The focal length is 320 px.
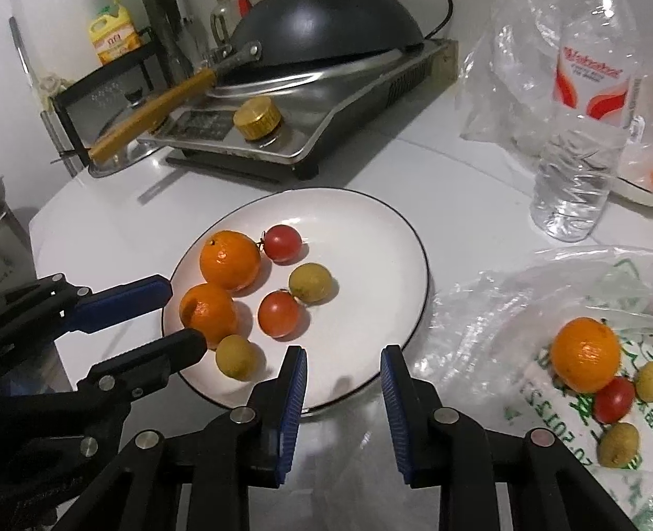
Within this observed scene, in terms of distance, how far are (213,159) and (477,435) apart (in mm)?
410

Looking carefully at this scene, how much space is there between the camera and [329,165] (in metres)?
0.334

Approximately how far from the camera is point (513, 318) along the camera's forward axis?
13.3 centimetres

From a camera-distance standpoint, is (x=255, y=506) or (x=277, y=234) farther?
(x=277, y=234)

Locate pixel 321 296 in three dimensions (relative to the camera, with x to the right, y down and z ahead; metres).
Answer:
(-0.003, 0.020, 0.204)

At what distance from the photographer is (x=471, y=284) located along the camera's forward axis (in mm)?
194

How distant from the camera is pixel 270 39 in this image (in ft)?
1.067

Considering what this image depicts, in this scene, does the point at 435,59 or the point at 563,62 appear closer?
the point at 563,62

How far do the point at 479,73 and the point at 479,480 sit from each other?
34.8 cm

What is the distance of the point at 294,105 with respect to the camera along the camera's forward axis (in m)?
0.275

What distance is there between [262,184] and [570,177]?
29.2 centimetres

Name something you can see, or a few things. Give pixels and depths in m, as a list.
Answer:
- white plate (390, 263): 0.209 m

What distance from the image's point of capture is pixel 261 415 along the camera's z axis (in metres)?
0.081

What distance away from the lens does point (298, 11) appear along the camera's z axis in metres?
0.311

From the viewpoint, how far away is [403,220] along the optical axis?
210 mm

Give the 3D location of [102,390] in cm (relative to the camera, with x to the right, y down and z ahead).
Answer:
(-8.1, 4.4, 8.9)

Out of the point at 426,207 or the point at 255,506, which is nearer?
the point at 255,506

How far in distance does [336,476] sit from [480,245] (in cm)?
18.9
